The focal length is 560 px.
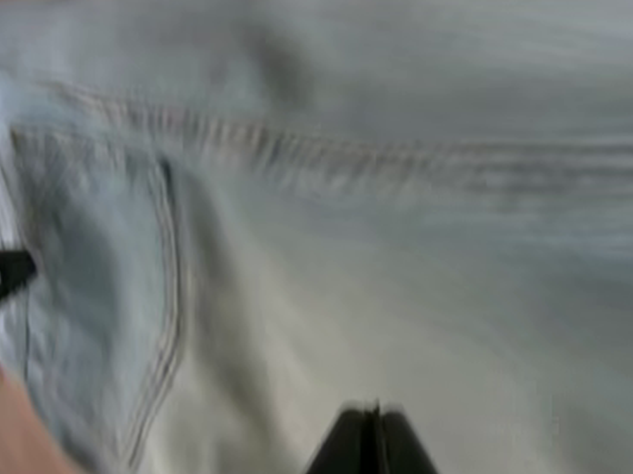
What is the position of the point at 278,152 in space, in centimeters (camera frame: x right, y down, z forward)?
(-1.2, -2.7, 18.2)

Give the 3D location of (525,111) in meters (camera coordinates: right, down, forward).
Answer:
(0.047, -0.028, 0.121)

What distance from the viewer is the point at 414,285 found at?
0.501ft

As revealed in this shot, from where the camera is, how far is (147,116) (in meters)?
0.233

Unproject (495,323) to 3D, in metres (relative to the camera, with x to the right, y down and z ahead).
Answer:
(0.045, 0.021, 0.136)

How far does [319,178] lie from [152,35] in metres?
0.104

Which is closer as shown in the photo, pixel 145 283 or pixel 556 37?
pixel 556 37

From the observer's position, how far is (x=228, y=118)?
0.198m

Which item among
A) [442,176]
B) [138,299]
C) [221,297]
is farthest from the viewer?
[138,299]

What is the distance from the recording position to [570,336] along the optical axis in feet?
0.401

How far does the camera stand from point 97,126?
10.36 inches

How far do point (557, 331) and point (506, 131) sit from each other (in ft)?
0.156

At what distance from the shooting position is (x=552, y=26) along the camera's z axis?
11.3 cm

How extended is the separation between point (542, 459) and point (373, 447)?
78mm

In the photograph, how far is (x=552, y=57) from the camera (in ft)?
0.375

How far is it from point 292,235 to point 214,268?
0.158 feet

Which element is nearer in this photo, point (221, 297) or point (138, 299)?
point (221, 297)

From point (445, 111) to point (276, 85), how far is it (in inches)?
2.50

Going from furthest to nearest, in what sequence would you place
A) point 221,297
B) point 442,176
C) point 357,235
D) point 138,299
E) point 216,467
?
point 138,299 → point 216,467 → point 221,297 → point 357,235 → point 442,176

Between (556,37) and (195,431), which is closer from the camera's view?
(556,37)

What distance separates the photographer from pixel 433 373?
15.3 centimetres

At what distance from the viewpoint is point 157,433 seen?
282 mm

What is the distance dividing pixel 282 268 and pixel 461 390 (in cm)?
7.4
